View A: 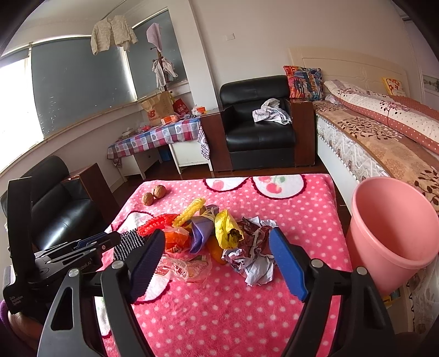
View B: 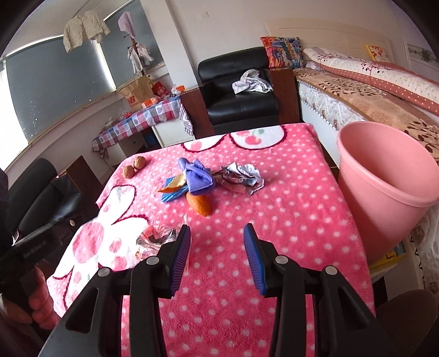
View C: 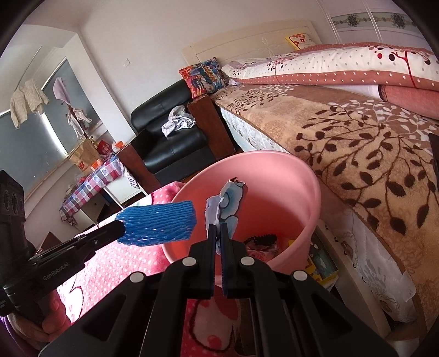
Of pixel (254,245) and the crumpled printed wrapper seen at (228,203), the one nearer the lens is the crumpled printed wrapper seen at (228,203).
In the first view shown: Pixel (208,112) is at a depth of 137 cm.
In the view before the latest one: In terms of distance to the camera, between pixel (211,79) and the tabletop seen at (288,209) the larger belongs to pixel (211,79).
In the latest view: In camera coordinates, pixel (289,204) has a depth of 29 cm.
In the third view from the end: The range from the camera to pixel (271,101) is 133 cm.
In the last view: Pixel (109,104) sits 147 cm from the camera.
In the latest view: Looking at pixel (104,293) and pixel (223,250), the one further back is pixel (104,293).
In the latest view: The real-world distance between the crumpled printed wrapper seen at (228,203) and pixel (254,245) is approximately 24 cm.
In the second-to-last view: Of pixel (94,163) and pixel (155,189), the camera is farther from pixel (94,163).
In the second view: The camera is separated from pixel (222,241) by 19 cm.
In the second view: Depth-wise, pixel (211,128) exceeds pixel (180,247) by 124 cm.
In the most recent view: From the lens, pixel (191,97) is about 149 cm away.
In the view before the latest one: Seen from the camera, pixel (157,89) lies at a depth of 171 cm.
